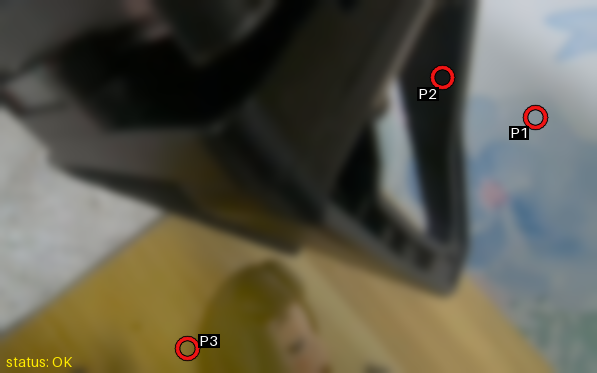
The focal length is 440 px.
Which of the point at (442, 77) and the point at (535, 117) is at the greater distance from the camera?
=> the point at (535, 117)
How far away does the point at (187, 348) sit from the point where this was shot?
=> approx. 12.9 centimetres
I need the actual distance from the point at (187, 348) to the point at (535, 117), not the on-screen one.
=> approx. 32.1 centimetres
